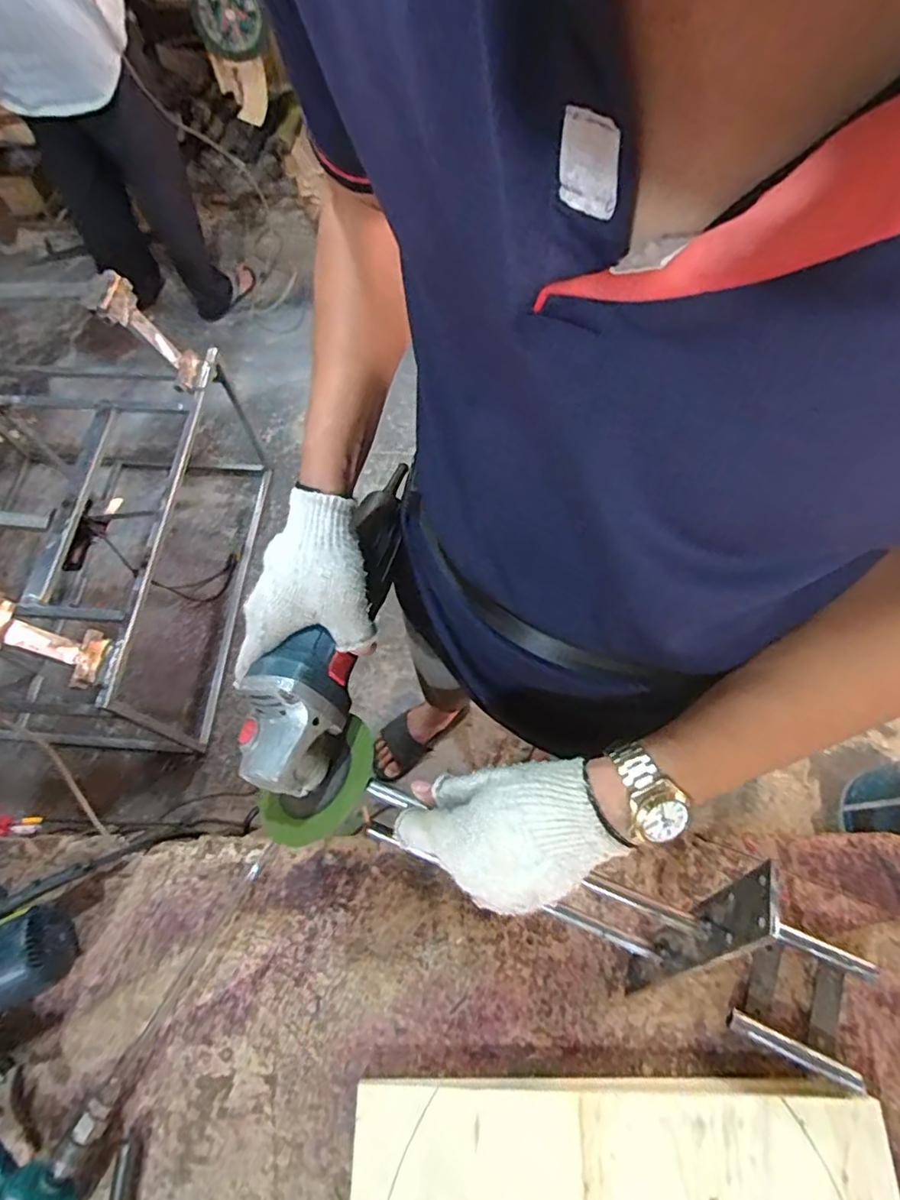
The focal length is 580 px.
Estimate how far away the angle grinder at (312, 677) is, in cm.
43.3
